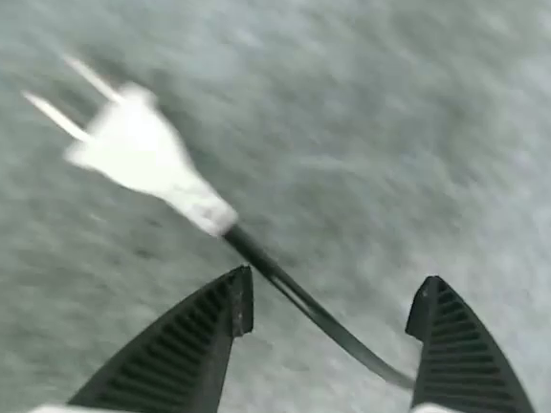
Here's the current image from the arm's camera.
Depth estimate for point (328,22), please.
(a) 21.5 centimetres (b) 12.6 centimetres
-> (b)
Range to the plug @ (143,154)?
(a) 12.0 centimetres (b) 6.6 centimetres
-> (a)
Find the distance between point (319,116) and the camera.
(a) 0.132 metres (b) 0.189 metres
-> (a)
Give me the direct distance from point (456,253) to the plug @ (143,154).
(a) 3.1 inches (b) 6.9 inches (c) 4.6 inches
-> (c)
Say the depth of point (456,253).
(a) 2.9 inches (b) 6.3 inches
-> (b)
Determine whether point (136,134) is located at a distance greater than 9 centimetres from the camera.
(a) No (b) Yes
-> (b)
